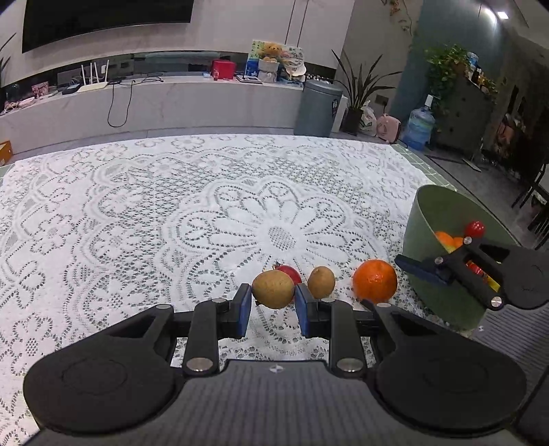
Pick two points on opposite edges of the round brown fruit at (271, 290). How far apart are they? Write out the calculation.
Physical span ≈ 2.3 cm
Edges: (265, 305), (281, 271)
Span in pixels = √((281 - 265)² + (305 - 271)²) = 38 px
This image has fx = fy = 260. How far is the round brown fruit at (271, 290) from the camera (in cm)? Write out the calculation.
Distance = focal length × physical span / span in pixels = 260 × 2.3 / 38 = 15.7 cm
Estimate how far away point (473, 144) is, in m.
2.553
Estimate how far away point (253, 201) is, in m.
0.316
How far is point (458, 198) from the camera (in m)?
0.293
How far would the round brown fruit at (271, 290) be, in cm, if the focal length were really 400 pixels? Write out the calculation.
Distance = focal length × physical span / span in pixels = 400 × 2.3 / 38 = 24.2 cm
